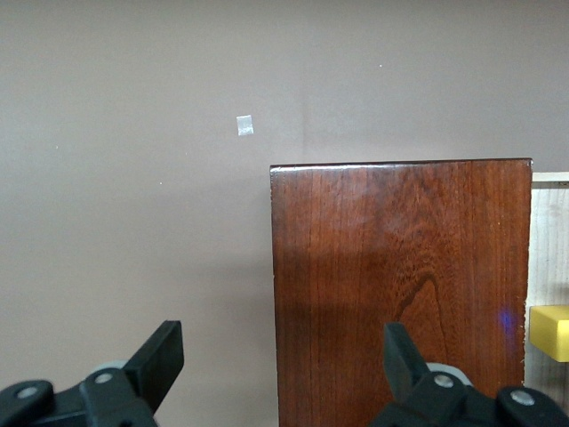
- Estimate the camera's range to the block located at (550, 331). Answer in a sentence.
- The range from the camera to the block located at (550, 331) is 405 mm.
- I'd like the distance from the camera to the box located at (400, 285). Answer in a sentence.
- The camera is separated from the box located at (400, 285) by 348 mm.
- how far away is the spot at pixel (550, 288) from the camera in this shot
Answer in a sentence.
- The camera depth at the spot at pixel (550, 288) is 432 mm.
